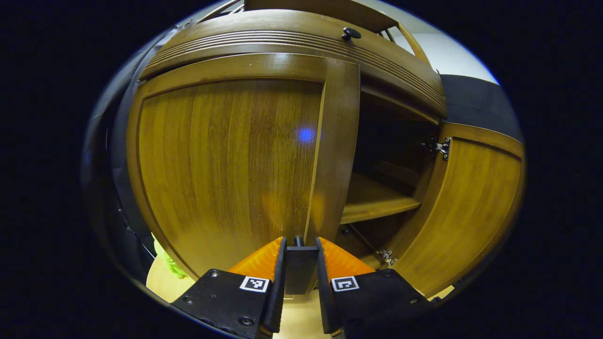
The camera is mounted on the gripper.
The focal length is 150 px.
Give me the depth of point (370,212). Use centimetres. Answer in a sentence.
Relative to the camera, point (370,212) sits at a depth of 23.2 cm.
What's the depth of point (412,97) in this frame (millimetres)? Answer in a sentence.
Point (412,97) is at a depth of 155 mm.
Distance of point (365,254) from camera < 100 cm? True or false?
true
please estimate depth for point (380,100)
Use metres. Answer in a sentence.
Measured from the camera, point (380,100) is 0.178 m away.
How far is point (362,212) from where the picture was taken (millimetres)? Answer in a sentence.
Looking through the camera, point (362,212) is about 234 mm away.
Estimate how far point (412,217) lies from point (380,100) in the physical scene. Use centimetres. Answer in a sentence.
Measured in 3D, the distance from point (380,100) to point (412,217) is 31.5 cm.
